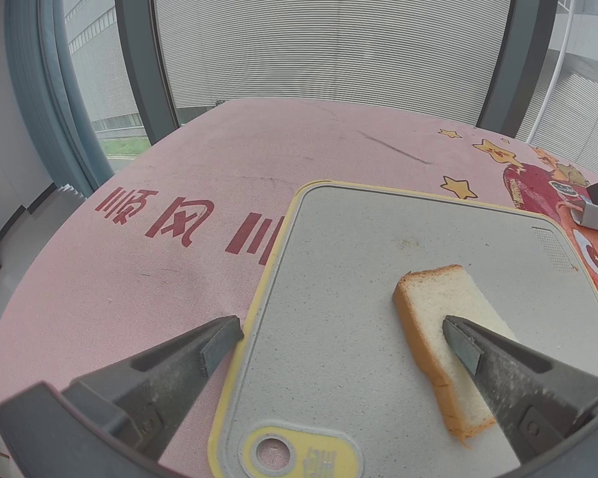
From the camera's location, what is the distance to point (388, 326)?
93 mm

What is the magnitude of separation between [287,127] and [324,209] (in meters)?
0.185

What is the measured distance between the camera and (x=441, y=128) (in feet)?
0.899

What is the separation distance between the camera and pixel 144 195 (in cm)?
19.0

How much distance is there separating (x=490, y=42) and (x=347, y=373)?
35.06 inches

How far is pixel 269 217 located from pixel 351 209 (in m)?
0.059

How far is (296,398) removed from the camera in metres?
0.077

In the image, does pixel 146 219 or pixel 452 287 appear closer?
pixel 452 287

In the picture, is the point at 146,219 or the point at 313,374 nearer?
the point at 313,374

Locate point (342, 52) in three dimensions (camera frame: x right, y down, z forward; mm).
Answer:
(123, -605, 547)

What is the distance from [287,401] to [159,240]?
0.442ft

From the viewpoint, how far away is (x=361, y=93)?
62.9 centimetres

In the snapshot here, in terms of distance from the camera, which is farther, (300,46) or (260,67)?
(260,67)

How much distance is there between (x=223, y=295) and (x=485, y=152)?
0.364 meters

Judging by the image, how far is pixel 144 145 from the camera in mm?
1121

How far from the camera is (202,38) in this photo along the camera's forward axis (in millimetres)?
633

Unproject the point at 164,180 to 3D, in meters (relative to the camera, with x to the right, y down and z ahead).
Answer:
(-0.141, -0.057, 0.206)

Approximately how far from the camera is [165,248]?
0.142m

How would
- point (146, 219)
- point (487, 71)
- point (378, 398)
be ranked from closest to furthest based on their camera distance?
point (378, 398) < point (146, 219) < point (487, 71)

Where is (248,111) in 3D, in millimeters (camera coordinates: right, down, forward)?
(-91, -212, 333)

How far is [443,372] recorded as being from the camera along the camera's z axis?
67 mm

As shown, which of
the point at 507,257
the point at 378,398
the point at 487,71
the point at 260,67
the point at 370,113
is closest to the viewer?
the point at 378,398

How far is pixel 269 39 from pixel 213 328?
884 mm
